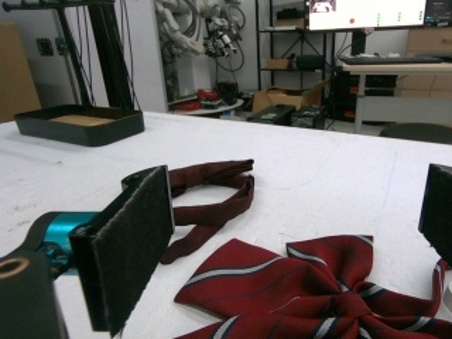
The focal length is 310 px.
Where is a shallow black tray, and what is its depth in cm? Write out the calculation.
Location: (36, 125)
Endpoints: (15, 120), (144, 130)
Apparent span = √((144 − 15)² + (130 − 120)²) = 129 px
True span ≈ 19.8 cm
Distance = focal length × true span / apparent span = 310 × 19.8 / 129 = 47.6 cm
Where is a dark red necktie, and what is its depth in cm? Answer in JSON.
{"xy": [302, 295], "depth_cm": 16.5}
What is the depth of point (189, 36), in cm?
286.3
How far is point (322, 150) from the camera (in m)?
0.39
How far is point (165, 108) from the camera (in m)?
2.68
